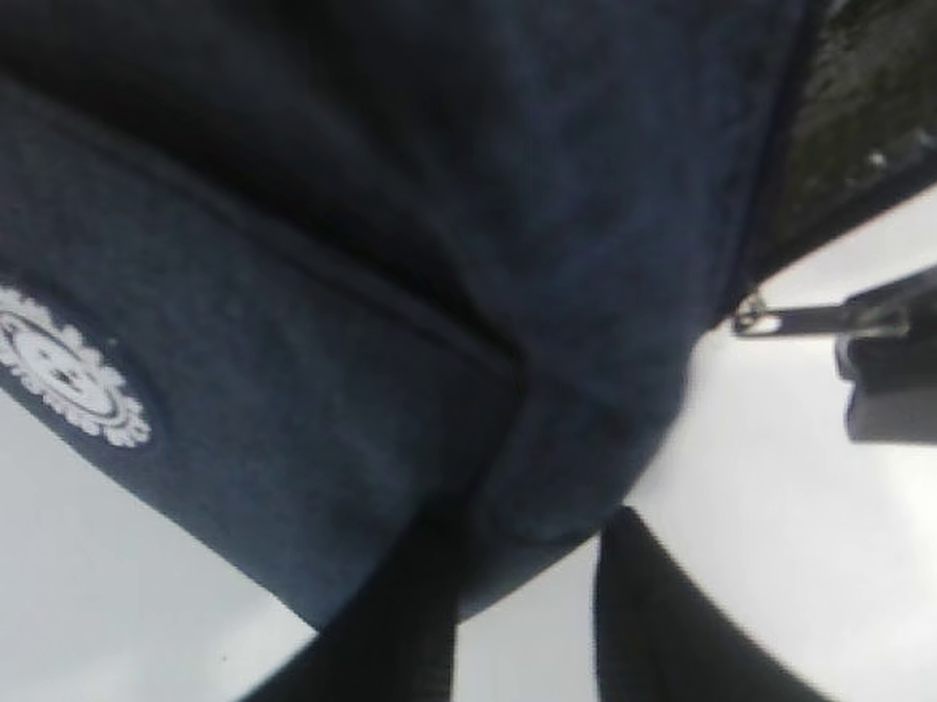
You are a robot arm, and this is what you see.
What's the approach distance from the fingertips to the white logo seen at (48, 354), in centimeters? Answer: 1.5 centimeters
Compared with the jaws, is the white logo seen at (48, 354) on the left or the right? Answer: Left
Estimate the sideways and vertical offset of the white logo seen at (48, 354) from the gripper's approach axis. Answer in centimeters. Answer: Left: 7.5 centimeters and up: 3.2 centimeters
